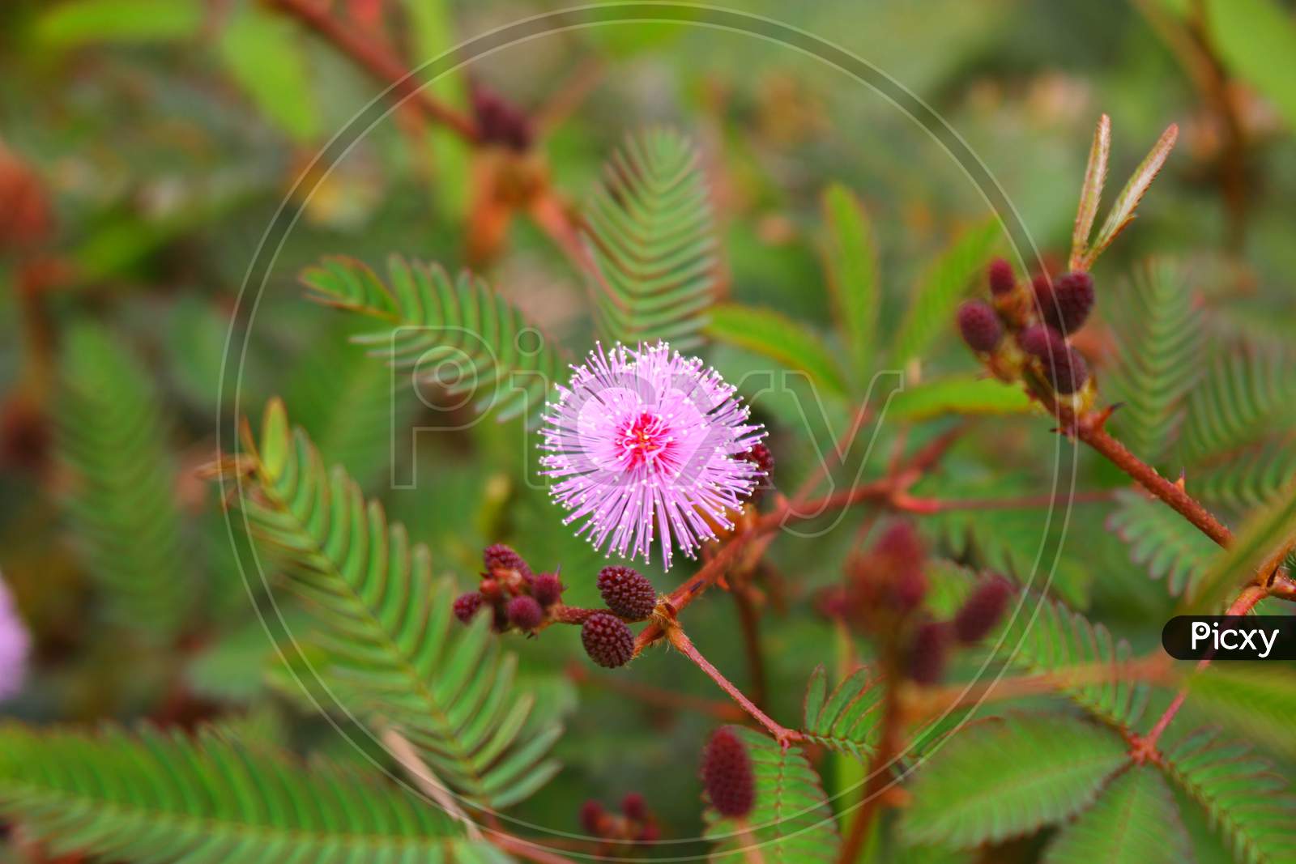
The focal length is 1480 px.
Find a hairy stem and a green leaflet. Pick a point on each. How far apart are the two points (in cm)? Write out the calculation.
Hairy stem: pixel (729, 687), depth ≈ 13.3 cm
Green leaflet: pixel (394, 627), depth ≈ 13.5 cm
Difference in the image plane ≈ 3.1 cm
Depth difference = 13.5 − 13.3 = 0.2 cm
Distance = √(difference in the image plane² + depth difference²) = √(3.1² + 0.2²) = 3.1 cm
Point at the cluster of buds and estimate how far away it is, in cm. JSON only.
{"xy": [548, 608], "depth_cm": 13.0}
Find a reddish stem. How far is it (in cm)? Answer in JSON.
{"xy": [1174, 706], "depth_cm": 13.8}
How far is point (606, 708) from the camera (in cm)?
19.0
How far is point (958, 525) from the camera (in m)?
0.169
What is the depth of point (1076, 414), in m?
0.134
